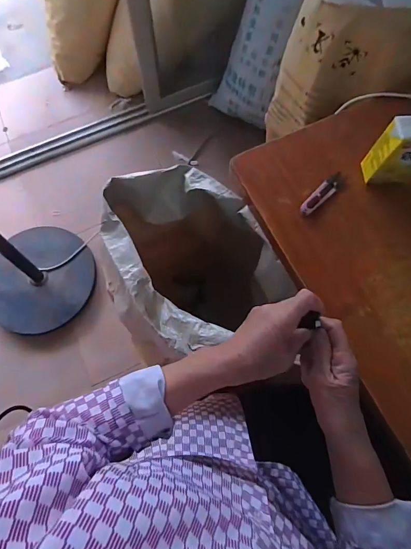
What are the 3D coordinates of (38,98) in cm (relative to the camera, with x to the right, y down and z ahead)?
(-68.8, -72.6, 135.0)

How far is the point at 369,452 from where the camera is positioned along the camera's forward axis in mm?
371

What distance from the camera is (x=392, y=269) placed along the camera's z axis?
50.5 cm

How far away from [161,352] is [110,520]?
30.1 centimetres

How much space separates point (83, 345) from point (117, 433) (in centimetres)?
74.9

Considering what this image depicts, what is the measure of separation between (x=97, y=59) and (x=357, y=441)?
1459 millimetres

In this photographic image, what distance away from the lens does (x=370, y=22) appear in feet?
2.05

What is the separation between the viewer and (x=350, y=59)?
2.227 feet

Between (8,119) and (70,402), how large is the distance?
4.486 ft

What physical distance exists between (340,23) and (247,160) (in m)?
0.35

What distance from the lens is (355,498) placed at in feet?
1.21

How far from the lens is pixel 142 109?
1.28m

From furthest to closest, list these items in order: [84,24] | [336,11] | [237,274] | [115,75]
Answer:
[115,75] > [84,24] > [237,274] > [336,11]

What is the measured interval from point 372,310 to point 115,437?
39.0 centimetres

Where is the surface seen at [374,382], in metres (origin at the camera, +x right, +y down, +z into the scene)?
(0.222, 0.142, 0.464)

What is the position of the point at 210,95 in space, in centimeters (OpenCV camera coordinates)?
(1.7, -68.5, 128.2)

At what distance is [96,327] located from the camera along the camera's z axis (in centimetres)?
104.9

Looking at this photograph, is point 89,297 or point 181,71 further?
point 181,71

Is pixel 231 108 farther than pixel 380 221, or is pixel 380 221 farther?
pixel 231 108

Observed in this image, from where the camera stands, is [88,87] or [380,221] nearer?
[380,221]

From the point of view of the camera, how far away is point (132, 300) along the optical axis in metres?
0.50

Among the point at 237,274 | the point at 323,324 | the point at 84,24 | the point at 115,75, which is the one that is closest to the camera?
the point at 323,324

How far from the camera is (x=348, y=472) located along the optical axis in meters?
0.37
